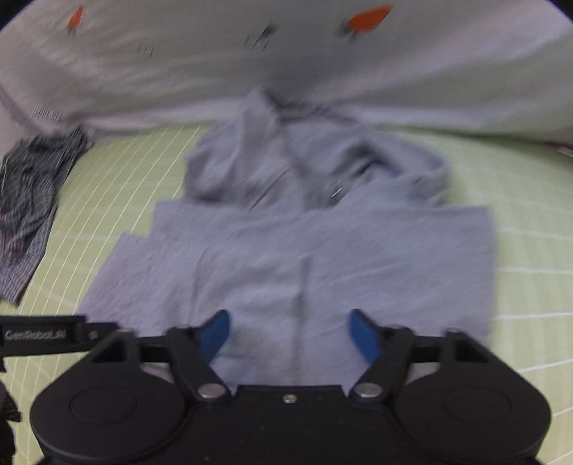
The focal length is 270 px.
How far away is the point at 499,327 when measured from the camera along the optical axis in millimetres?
160

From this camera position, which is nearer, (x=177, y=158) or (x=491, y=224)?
(x=491, y=224)

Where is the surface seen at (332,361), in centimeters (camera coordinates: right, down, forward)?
(2.6, 7.6, 16.2)

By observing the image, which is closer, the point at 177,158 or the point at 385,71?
the point at 385,71

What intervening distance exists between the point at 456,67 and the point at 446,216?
194mm

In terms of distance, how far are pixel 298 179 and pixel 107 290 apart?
0.718 feet

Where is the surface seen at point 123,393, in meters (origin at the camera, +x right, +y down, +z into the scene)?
(-0.040, 0.035, 0.046)

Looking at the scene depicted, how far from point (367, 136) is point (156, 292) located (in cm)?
25.0

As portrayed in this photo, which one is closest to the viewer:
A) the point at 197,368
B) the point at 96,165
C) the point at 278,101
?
the point at 197,368

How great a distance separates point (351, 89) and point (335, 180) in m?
0.16

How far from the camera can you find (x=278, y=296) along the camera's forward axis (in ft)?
0.63

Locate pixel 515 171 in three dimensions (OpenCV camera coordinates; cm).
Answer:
(29.6, -10.1, 25.0)

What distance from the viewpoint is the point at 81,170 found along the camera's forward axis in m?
0.41

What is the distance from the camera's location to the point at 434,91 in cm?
25.5

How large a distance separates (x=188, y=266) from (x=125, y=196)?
199 millimetres

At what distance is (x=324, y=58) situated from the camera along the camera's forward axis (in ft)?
0.88

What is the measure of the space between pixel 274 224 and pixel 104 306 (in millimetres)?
189

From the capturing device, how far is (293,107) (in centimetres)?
33.5

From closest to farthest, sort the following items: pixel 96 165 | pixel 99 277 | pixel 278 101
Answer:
1. pixel 99 277
2. pixel 278 101
3. pixel 96 165

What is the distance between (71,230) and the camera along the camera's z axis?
29.9cm

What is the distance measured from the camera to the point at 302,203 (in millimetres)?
220

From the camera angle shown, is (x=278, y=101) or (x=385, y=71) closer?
(x=385, y=71)

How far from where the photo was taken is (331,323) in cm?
17.6
